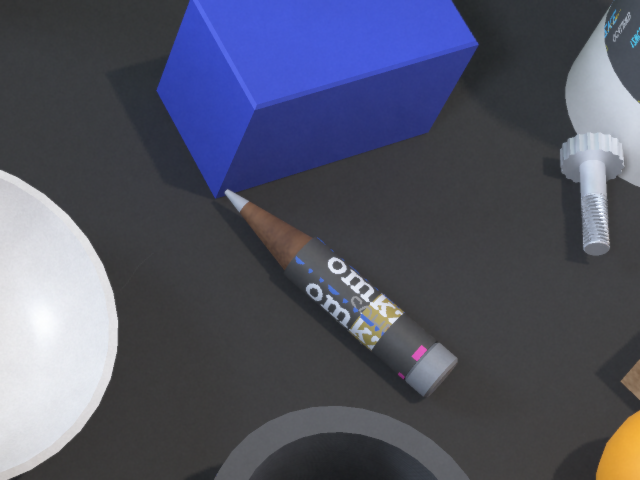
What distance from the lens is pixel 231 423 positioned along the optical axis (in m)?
0.71

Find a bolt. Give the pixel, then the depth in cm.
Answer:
[593,174], 78.6 cm

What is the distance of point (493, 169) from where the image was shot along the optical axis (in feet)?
2.61

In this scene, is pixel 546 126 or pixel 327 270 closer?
pixel 327 270

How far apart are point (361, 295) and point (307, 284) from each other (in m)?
0.02

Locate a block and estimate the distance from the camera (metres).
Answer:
(307,81), 0.716 metres

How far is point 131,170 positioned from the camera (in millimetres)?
750

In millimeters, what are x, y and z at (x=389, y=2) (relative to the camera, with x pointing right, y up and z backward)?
(25, 84, -744)

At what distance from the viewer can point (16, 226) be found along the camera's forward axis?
0.70 meters

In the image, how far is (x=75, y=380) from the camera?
681 mm

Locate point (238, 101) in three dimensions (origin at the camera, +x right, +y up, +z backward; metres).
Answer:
(-0.028, 0.047, -0.714)

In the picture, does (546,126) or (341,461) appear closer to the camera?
(341,461)

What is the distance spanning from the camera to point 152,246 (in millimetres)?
736

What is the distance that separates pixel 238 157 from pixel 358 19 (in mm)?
65

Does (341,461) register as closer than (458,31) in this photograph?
Yes

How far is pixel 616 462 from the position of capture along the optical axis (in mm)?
698

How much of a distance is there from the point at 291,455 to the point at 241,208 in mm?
109

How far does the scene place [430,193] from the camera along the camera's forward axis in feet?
2.56

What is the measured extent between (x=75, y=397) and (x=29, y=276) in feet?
0.17
